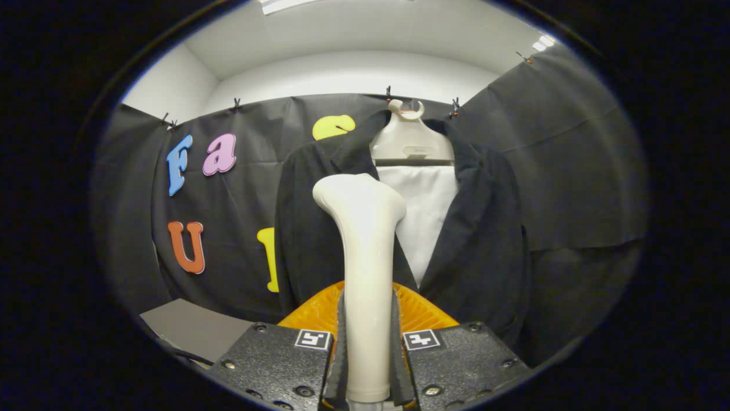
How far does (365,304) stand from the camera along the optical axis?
0.318ft

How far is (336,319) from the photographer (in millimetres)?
85

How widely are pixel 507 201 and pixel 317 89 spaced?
94.1 cm

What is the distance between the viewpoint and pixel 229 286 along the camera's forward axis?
596mm

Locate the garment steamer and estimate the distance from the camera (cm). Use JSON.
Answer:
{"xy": [364, 274], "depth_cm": 11.0}

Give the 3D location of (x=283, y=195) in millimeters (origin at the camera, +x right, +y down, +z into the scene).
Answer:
(-122, -18, 261)

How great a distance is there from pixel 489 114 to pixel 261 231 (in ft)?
3.35

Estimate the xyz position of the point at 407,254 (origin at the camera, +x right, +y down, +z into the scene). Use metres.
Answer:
(0.047, 0.063, 0.201)

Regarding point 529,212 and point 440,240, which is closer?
point 440,240

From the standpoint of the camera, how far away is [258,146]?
67.2 centimetres

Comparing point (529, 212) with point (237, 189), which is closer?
point (529, 212)

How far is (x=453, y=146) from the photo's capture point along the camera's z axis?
9.28 inches

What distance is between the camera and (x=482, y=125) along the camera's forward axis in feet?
1.84

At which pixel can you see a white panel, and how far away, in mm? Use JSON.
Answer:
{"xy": [425, 216], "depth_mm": 210}

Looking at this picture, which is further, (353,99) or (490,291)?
(353,99)

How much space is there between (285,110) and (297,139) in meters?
0.21

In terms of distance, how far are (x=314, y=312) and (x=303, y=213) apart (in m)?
0.16

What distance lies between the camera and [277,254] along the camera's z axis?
0.26 m

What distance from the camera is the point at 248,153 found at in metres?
0.66
